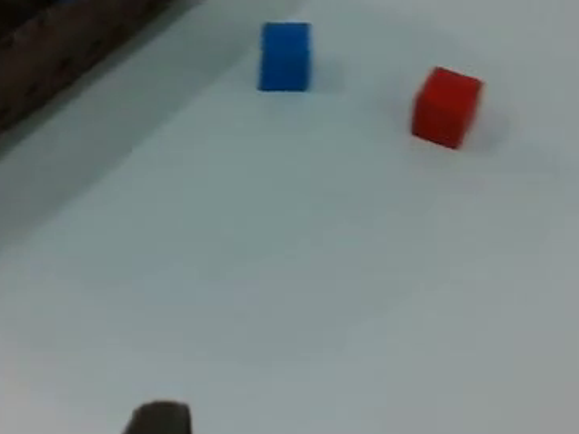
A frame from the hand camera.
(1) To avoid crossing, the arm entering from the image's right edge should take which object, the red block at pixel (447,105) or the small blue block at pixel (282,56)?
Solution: the red block
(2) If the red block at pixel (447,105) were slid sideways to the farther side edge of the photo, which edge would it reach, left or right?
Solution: left
